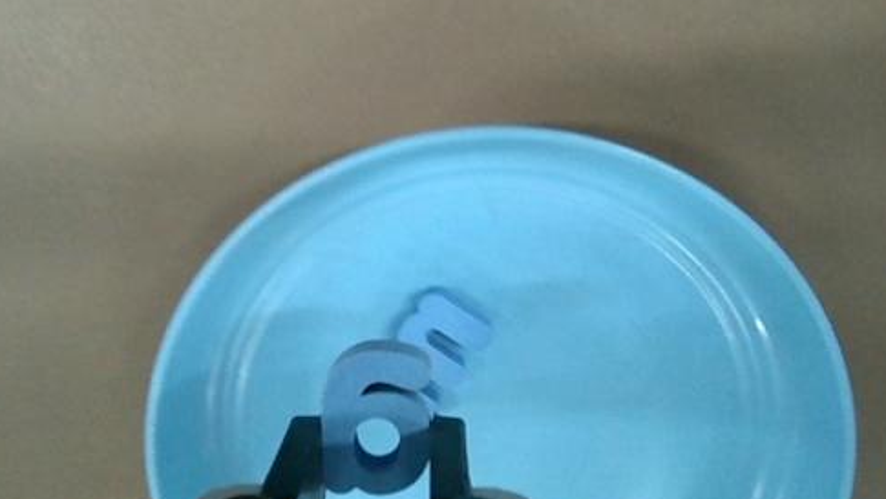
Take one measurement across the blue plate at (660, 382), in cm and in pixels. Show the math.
Actual size ≈ 18.0 cm
Edge pixels: (180, 303), (852, 407)
Apparent size = √((852 - 180)² + (407 - 303)²) = 680 px
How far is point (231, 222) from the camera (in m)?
0.21
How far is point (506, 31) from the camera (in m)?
0.20
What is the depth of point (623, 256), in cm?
20.0
